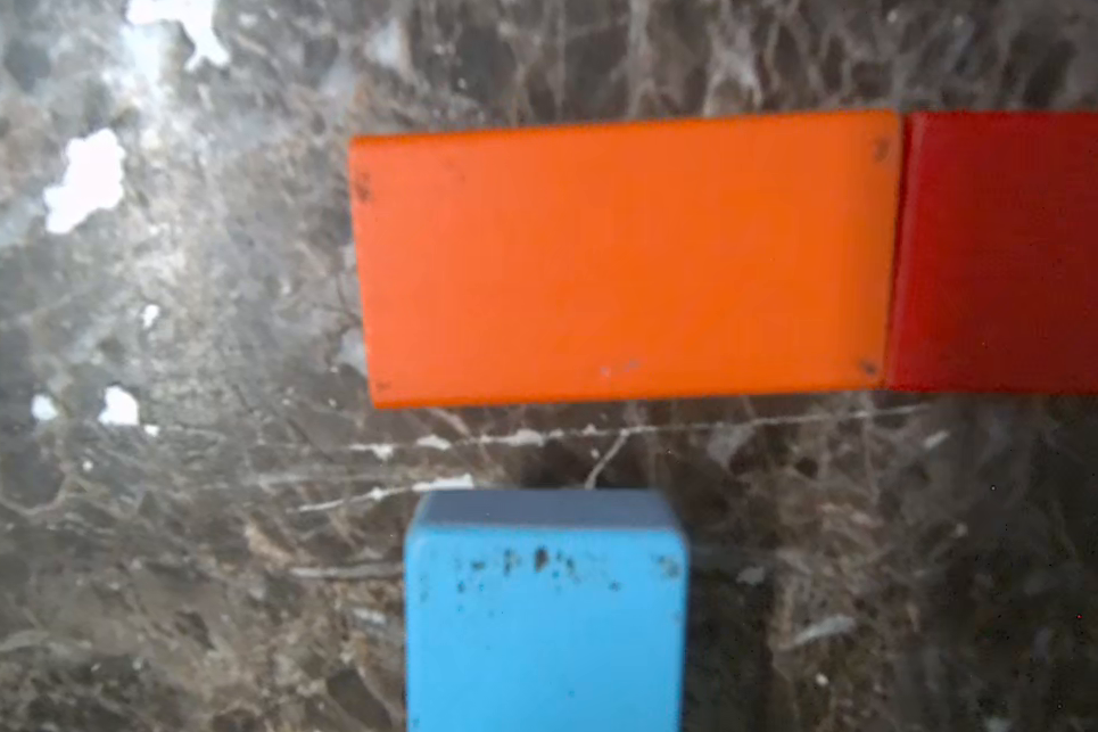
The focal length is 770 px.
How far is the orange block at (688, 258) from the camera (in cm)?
8.6
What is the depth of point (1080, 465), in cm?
10.5
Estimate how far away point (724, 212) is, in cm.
8.5
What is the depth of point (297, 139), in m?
0.098
